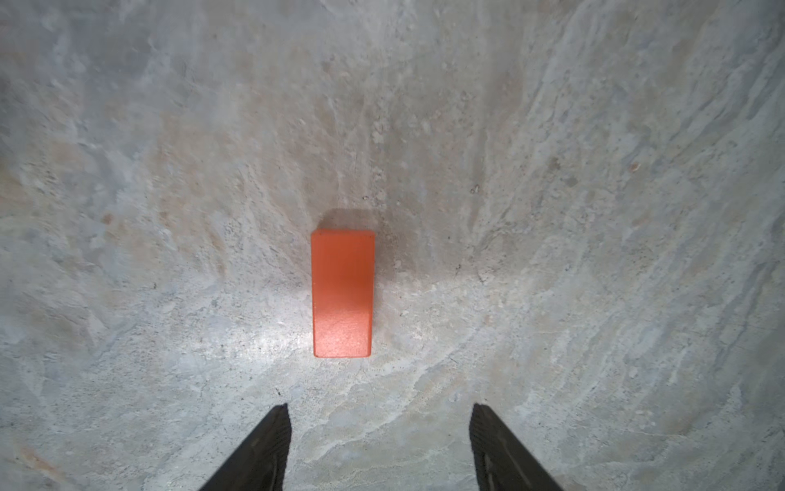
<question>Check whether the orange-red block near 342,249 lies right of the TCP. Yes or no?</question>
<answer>no</answer>
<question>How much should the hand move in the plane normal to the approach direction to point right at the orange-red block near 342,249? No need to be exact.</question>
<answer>It's 2 cm to the left and 4 cm up in the gripper's frame.</answer>
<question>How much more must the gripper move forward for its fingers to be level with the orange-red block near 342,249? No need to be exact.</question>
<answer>The orange-red block near 342,249 is 6 cm ahead.</answer>
